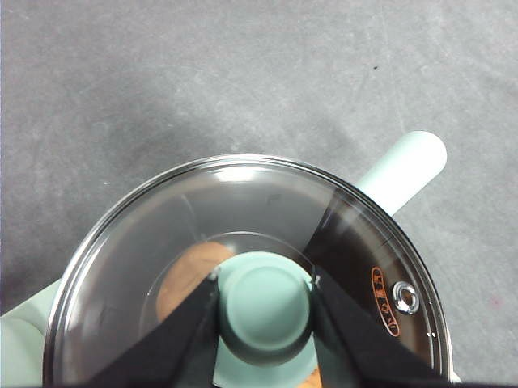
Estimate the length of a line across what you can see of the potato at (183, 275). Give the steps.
Actual size ≈ 4.0 cm
Edge pixels: (155, 302), (220, 243)
Size in pixels = √((220 - 155)² + (302 - 243)²) = 88 px
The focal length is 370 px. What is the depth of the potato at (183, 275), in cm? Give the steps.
Depth = focal length · actual size / size in pixels = 370 · 4.0 / 88 = 16.8 cm
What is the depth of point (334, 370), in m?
0.093
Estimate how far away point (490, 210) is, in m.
0.351
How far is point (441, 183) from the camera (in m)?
0.357
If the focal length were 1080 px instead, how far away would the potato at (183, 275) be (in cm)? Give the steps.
Depth = focal length · actual size / size in pixels = 1080 · 4.0 / 88 = 49.1 cm
